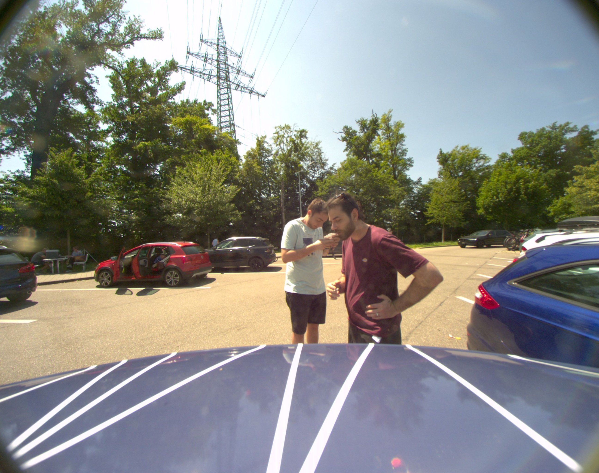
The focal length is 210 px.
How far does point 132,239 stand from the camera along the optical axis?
19.8 meters

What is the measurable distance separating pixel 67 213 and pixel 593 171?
106 ft

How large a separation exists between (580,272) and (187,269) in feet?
26.0

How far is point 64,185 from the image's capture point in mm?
12222

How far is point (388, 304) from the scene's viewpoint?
1154mm

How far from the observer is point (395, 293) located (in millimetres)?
1069

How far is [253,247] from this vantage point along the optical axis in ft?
31.5

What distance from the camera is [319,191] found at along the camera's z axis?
27.7 meters

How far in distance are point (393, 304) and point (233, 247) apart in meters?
9.25

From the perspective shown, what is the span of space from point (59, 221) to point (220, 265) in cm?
1031

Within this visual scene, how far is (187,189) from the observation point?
1635 cm

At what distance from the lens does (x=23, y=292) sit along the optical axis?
5288 mm

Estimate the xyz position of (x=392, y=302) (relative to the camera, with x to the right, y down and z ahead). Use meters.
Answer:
(0.49, 0.34, 1.12)

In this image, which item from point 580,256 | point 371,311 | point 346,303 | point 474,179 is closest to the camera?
point 371,311

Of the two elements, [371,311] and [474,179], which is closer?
[371,311]

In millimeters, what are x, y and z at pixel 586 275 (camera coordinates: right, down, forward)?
(1804, 232, 1328)

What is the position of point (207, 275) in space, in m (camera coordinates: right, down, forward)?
(-3.45, 1.35, 7.82)

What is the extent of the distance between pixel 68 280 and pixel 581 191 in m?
30.3

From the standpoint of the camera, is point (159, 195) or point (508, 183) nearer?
point (159, 195)

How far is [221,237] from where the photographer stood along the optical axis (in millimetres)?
22342

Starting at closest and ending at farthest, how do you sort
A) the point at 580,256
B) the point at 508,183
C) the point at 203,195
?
the point at 580,256
the point at 203,195
the point at 508,183

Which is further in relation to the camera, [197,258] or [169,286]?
[197,258]

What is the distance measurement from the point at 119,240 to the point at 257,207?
1277cm
